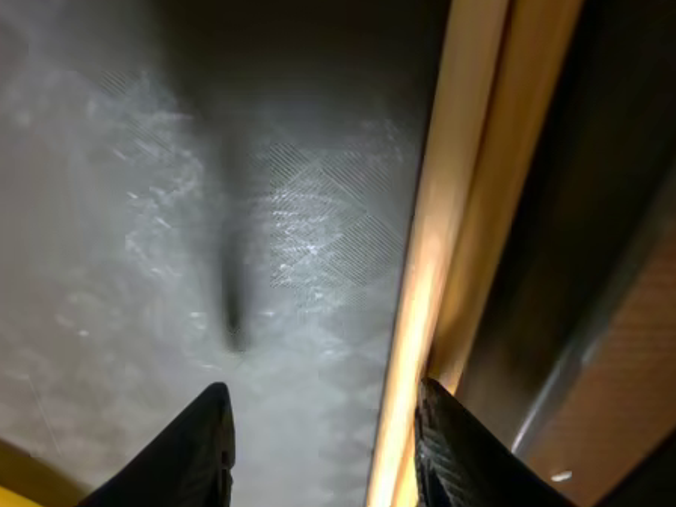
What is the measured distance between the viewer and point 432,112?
0.219 ft

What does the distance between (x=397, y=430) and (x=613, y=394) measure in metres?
0.05

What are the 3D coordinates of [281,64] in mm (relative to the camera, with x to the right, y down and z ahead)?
(-7, -25, 63)

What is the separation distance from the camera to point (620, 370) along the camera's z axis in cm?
10.9

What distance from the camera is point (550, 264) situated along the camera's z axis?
0.291 feet

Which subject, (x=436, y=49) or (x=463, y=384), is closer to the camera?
(x=436, y=49)

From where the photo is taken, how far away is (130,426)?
0.12 metres

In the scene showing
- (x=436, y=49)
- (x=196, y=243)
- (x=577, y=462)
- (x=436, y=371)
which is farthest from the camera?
(x=577, y=462)

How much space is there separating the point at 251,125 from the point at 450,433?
0.174 ft

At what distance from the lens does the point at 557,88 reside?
0.07 m

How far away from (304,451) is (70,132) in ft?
0.32

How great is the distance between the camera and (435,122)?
0.07 meters

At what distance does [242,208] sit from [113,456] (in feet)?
0.30

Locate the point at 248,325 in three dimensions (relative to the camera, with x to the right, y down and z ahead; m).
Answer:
(-0.018, 0.014, 0.097)

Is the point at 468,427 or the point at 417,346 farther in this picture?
the point at 417,346

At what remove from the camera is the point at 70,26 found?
0.06m

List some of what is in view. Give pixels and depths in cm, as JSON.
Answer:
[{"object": "chopsticks", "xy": [462, 201], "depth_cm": 7.6}]

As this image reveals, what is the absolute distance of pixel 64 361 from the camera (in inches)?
4.04
